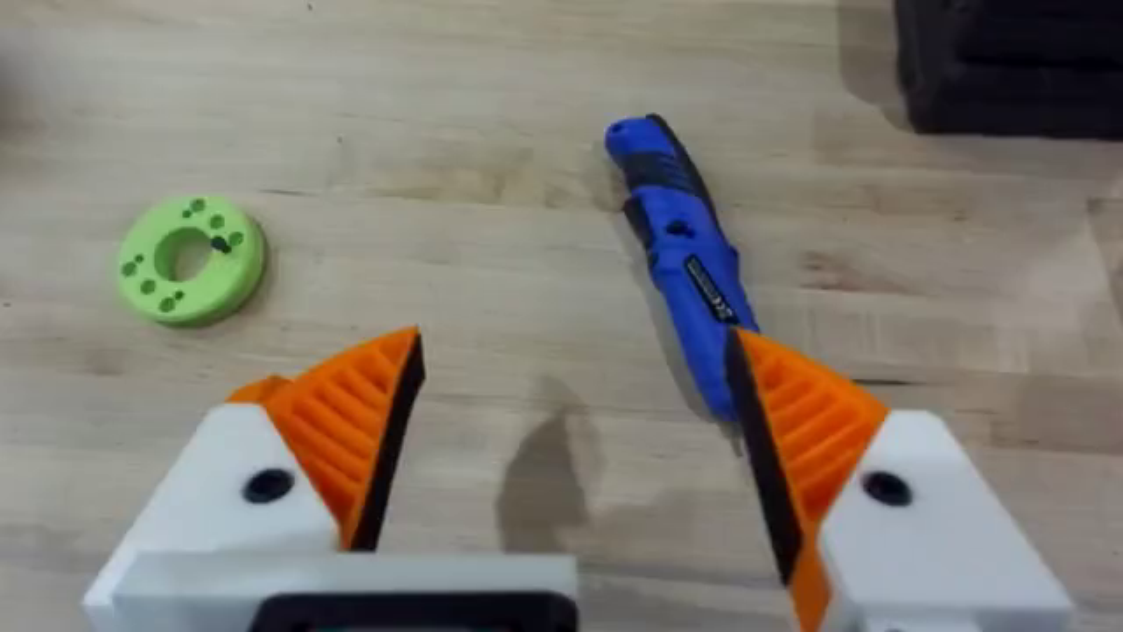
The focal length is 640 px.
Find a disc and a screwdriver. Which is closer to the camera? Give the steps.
Disc: at (188, 260), depth ≈ 43.0 cm
Screwdriver: at (685, 255), depth ≈ 38.1 cm
Compare the depths: 38.1 < 43.0
Closer to the camera: screwdriver
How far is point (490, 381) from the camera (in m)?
0.403
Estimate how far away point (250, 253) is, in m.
0.413
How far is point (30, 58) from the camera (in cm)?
49.1
